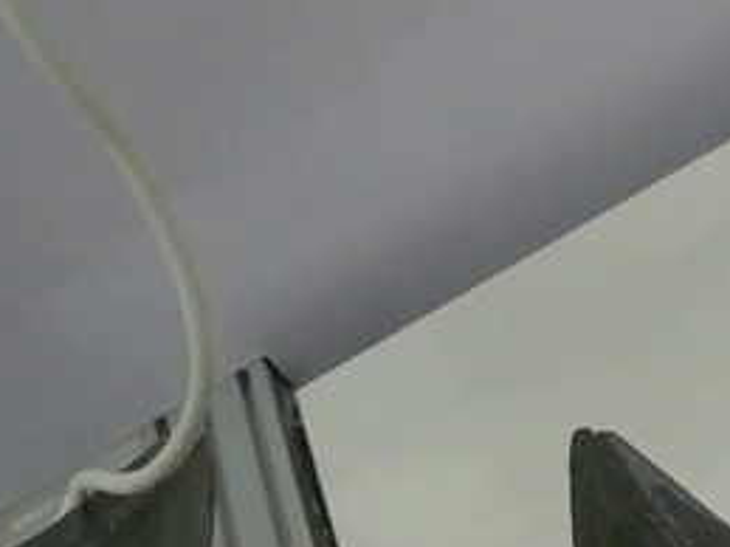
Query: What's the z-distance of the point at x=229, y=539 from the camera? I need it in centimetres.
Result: 66 centimeters
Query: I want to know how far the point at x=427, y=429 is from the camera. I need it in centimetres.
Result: 64 centimeters
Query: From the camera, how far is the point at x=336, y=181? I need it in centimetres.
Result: 68 centimeters
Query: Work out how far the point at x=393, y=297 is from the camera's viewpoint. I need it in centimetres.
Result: 74 centimeters
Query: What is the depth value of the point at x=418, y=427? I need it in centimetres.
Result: 65 centimeters
